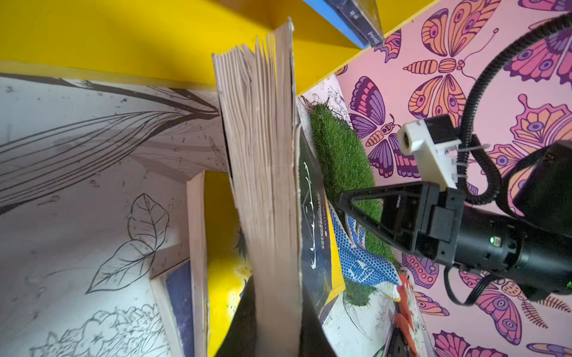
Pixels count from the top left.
Q: Give me the range from the camera to the spot at pixel [473, 41]. Answer in cm. Just the number.
A: 46
Q: Give me the range from the camera to the spot at pixel [186, 243]. Answer in cm. Just the number.
A: 17
Q: Give me the range from the camera to the spot at pixel [221, 250]. Answer in cm. Just the number.
A: 15
